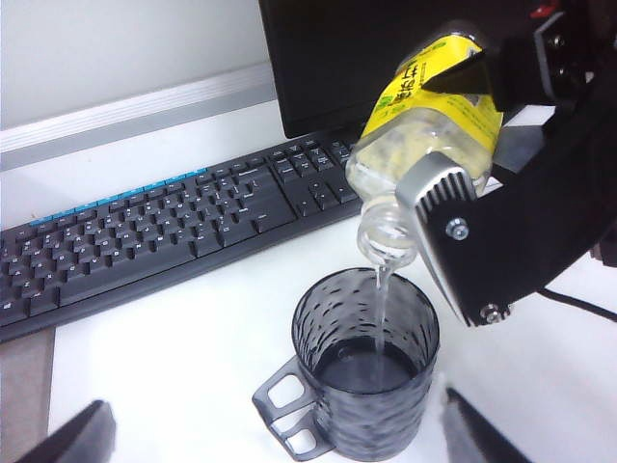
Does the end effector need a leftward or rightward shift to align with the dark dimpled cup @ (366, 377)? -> I'd say right.
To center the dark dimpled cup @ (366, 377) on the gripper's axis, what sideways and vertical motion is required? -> The gripper should go 4.3 cm to the right and 15.9 cm down.
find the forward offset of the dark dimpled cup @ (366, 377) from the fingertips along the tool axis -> 15.5 cm ahead.
